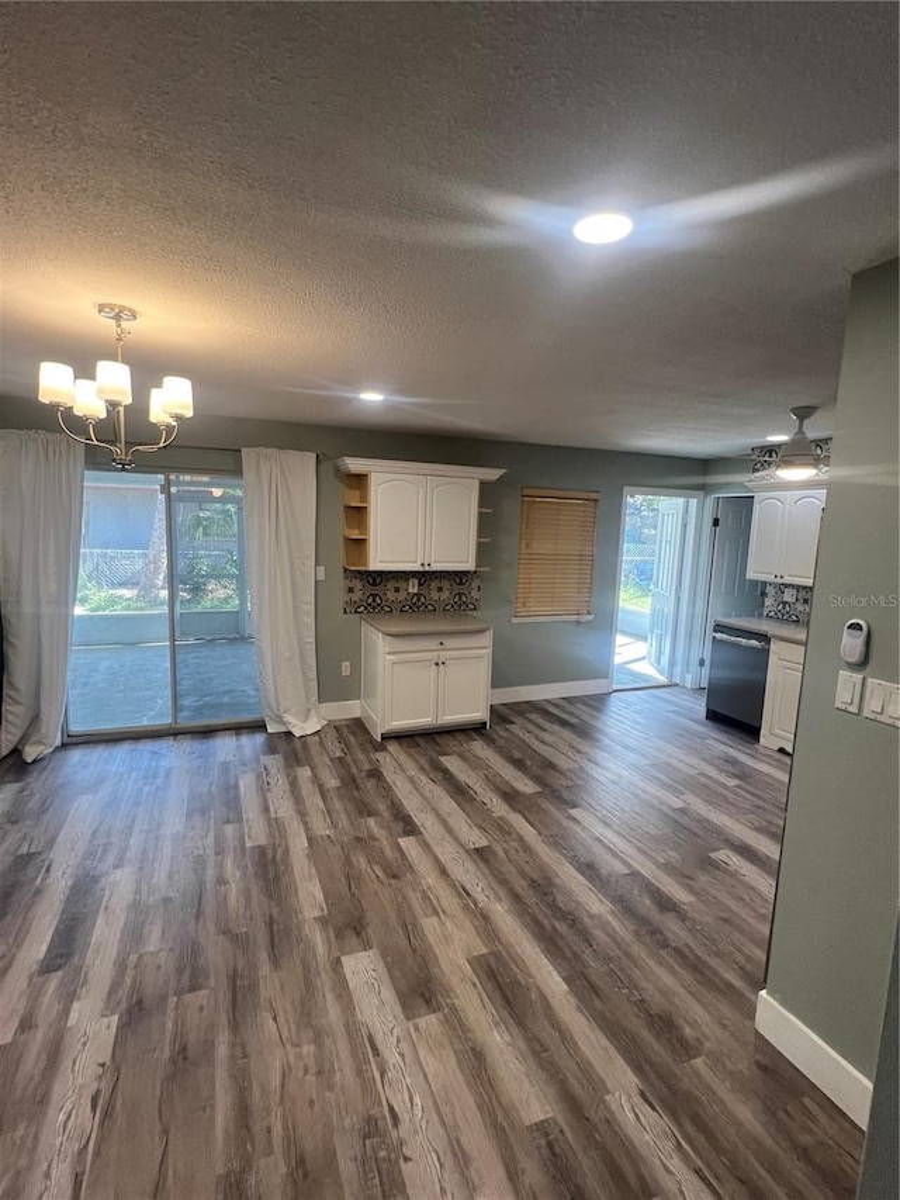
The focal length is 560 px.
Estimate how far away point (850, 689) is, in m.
1.584
